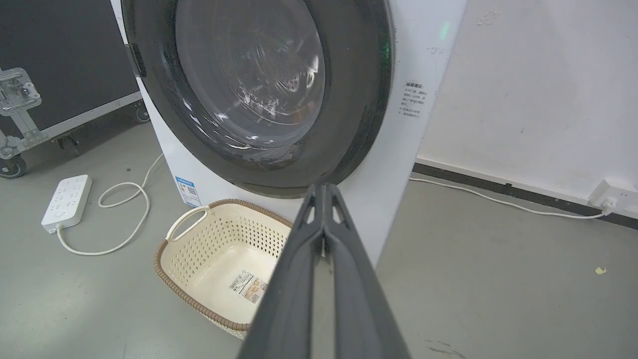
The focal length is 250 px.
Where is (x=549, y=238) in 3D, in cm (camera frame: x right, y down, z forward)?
(73.9, 19.0, 74.7)

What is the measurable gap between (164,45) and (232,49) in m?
0.13

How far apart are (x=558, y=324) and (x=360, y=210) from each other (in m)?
0.57

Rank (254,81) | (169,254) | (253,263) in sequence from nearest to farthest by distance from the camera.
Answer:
1. (254,81)
2. (169,254)
3. (253,263)

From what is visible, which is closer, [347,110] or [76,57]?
[347,110]

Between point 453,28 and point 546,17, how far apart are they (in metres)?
0.60

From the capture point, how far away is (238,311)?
546mm

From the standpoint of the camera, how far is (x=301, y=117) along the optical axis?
44.9cm

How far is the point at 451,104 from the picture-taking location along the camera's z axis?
802 millimetres

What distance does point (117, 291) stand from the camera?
1.879ft

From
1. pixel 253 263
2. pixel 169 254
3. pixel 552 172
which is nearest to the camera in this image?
pixel 169 254

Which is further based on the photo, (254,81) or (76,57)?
(76,57)

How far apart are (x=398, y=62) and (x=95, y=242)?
2.921ft

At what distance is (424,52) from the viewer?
297 millimetres

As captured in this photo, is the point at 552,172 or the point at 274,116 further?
the point at 552,172

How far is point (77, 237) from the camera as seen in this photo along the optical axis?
2.253ft

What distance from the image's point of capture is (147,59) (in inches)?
17.58

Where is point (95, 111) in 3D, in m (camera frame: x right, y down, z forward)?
(-0.923, -0.280, 0.978)

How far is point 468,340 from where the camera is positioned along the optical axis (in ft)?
1.72

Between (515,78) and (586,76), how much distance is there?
0.17 meters

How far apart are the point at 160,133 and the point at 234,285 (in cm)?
42.1

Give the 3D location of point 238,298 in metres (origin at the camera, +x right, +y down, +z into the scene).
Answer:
(-0.188, 0.283, 0.570)

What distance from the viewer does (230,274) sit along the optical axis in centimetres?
61.6
